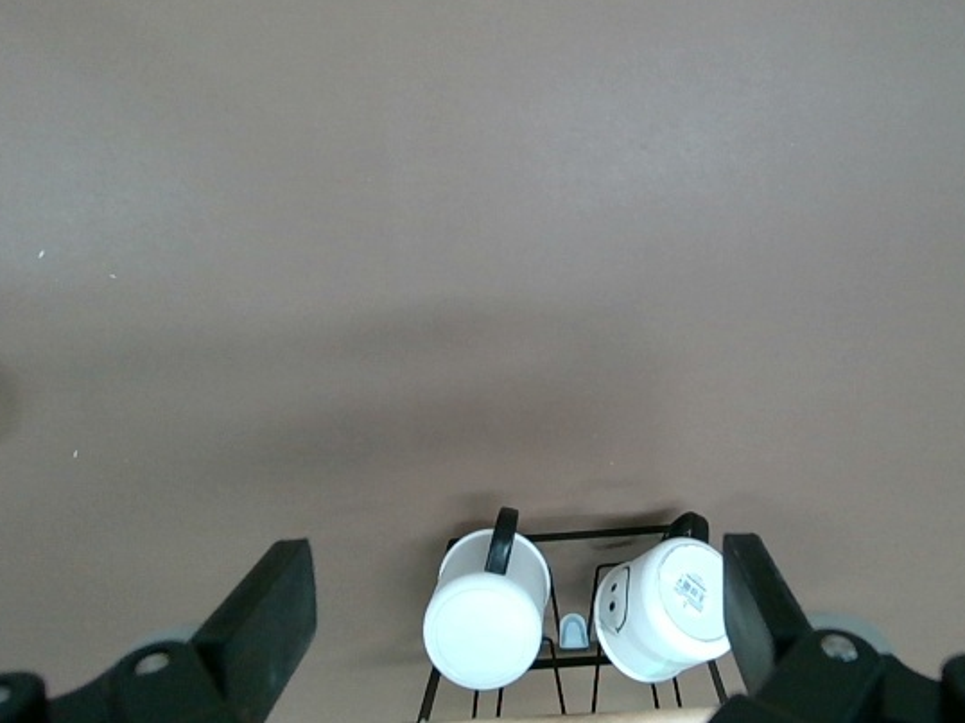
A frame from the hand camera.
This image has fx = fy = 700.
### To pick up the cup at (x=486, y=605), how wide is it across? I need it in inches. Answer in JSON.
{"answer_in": 3.3}

